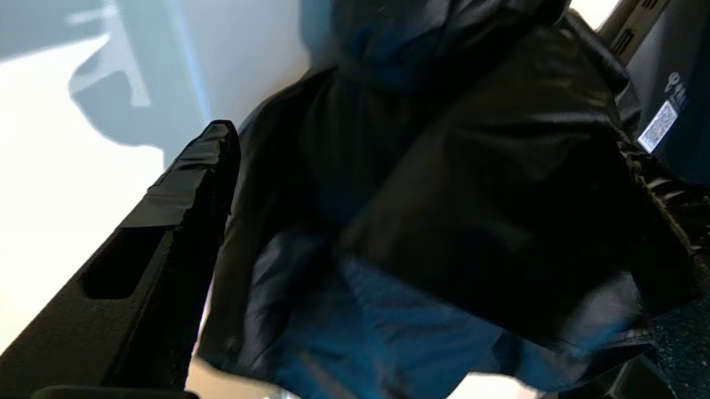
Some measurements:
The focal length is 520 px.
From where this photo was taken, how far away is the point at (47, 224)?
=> The depth is 0.311 m.
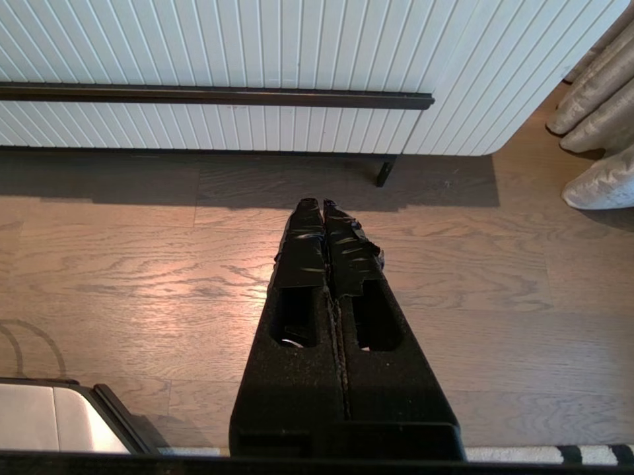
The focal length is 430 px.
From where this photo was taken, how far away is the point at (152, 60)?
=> The depth is 0.480 m.
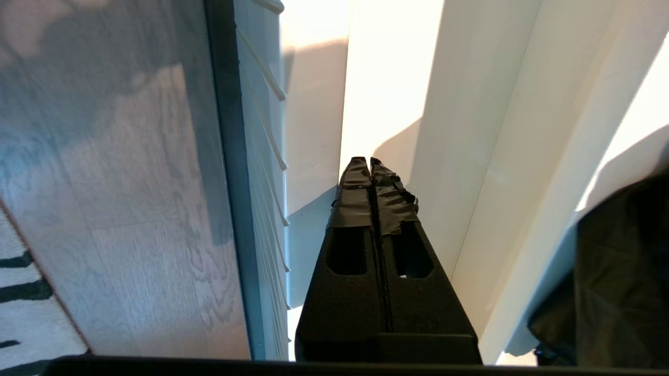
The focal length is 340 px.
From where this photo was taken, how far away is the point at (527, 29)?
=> The depth is 0.233 m.
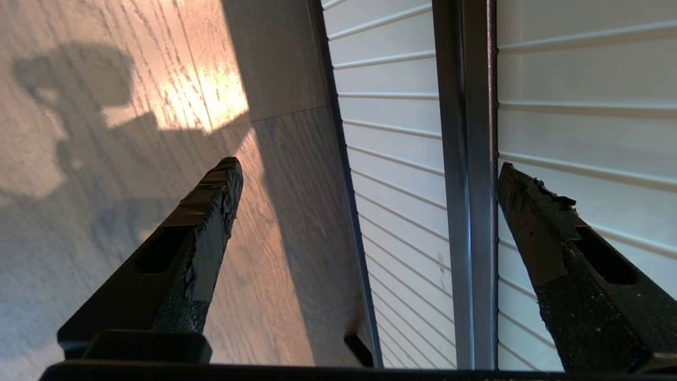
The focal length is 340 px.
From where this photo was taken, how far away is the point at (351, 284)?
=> The depth is 0.475 m.
